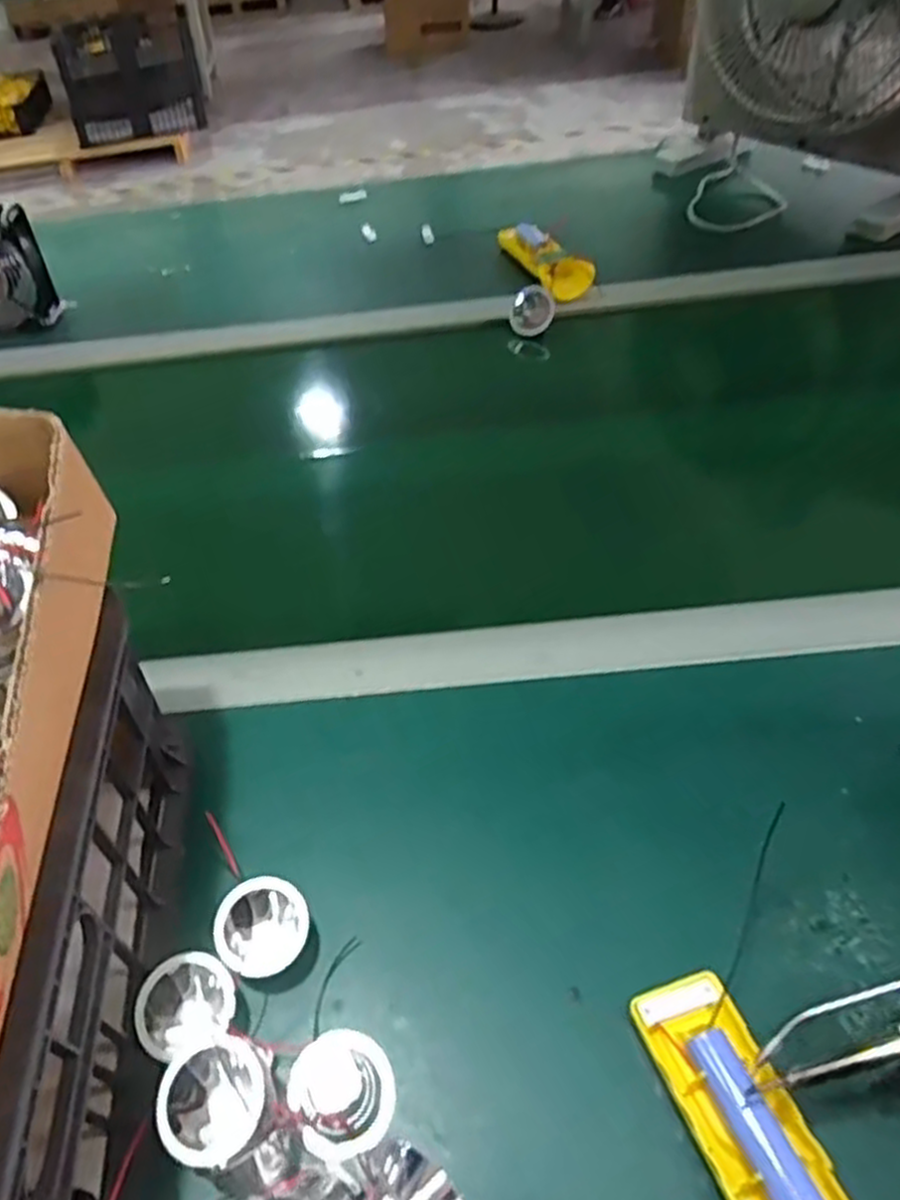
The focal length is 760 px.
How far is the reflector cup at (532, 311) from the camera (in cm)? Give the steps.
Edge pixels: (532, 284), (532, 339)
Physical size ≈ 5.4 cm
Size in pixels = 339 - 284 = 55 px
Depth = focal length × physical size / size in pixels = 760 × 5.4 / 55 = 74.6 cm
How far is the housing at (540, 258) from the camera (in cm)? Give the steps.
Edge pixels: (507, 227), (582, 297)
Physical size ≈ 11.3 cm
Size in pixels = √((582 - 507)² + (297 - 227)²) = 103 px
Depth = focal length × physical size / size in pixels = 760 × 11.3 / 103 = 83.4 cm
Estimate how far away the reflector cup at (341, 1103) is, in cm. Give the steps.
Edge pixels: (341, 1028), (341, 1162)
Physical size ≈ 6.0 cm
Size in pixels = 1162 - 1028 = 134 px
Depth = focal length × physical size / size in pixels = 760 × 6.0 / 134 = 34.0 cm
